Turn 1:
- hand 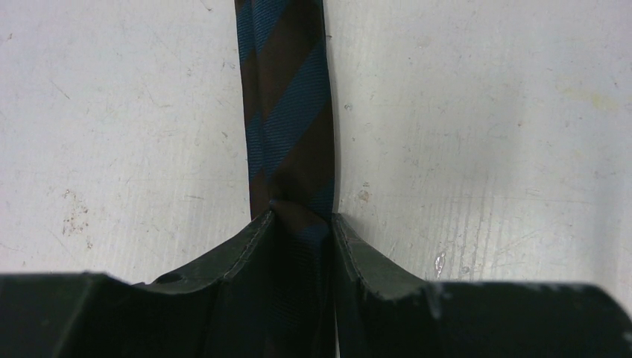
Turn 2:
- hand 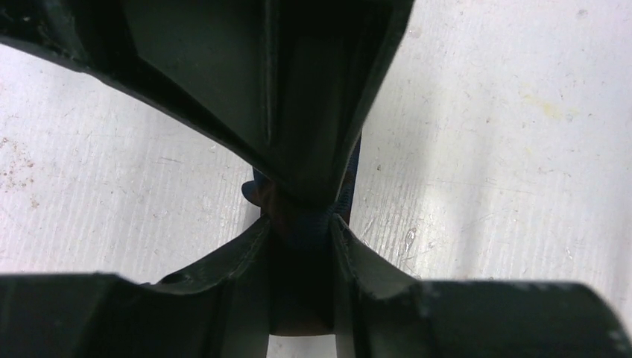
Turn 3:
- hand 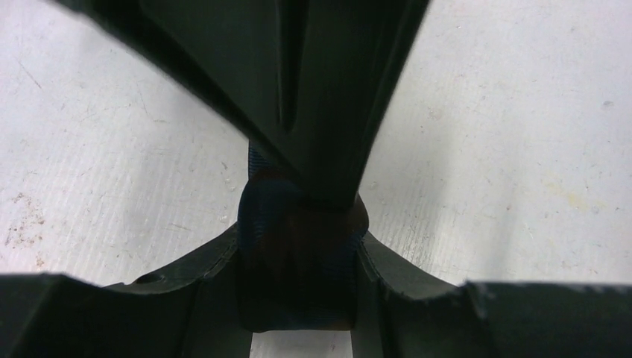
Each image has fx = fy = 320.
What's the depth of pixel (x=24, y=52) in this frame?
About 16.4 centimetres
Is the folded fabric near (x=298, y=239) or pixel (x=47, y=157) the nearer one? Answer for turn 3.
The folded fabric near (x=298, y=239)
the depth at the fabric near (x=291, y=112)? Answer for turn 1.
About 15.4 centimetres
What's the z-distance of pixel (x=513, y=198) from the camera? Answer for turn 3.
About 15.5 centimetres
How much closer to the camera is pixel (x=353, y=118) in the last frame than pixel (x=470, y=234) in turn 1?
6.3 centimetres
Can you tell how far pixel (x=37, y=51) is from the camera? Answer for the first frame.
About 19.4 centimetres
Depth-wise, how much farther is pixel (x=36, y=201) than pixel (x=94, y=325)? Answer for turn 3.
About 11.7 centimetres
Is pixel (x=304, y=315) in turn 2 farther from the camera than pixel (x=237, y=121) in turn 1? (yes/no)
No
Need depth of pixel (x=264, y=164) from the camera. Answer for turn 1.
About 15.6 centimetres
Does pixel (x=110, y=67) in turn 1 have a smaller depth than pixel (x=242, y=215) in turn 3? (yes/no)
No
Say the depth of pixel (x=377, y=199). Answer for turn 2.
About 15.9 centimetres
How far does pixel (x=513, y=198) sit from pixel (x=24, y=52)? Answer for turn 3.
About 25.6 centimetres
